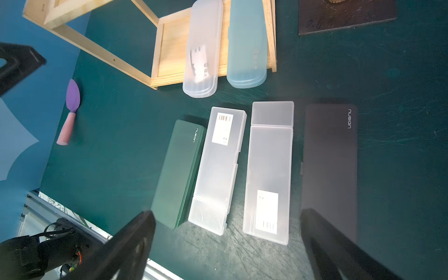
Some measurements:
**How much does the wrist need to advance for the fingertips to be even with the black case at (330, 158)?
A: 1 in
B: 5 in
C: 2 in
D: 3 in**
B

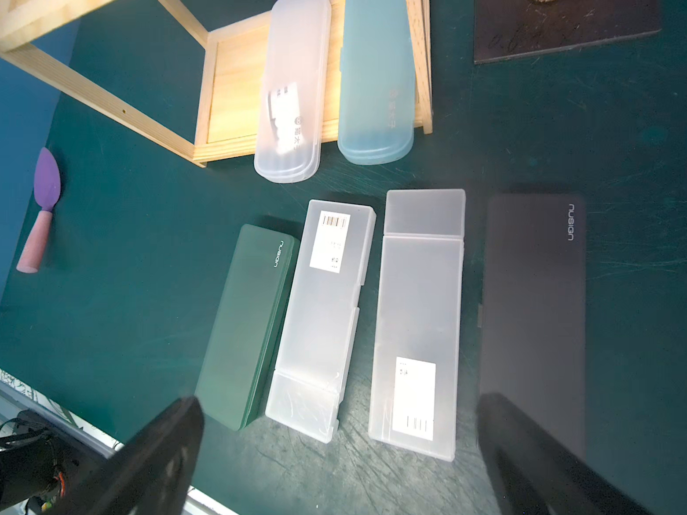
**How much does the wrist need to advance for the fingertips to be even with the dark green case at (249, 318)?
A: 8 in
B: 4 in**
A

